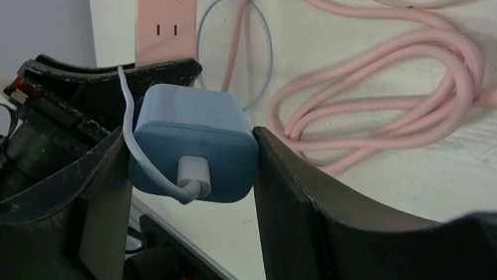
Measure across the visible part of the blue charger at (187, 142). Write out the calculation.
Actual span ≈ 4.0 cm
Edges: (135, 135), (257, 152)
Apparent span = √((257 − 135)² + (152 − 135)²) = 123 px
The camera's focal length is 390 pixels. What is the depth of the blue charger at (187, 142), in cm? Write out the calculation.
Distance from the camera = focal length × actual span ÷ apparent span = 390 × 4.0 ÷ 123 = 12.7 cm
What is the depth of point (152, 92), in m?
0.152
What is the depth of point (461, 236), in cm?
3.6
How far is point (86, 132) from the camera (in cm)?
25.8
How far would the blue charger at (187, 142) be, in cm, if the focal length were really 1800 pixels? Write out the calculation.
Distance from the camera = focal length × actual span ÷ apparent span = 1800 × 4.0 ÷ 123 = 58.5 cm
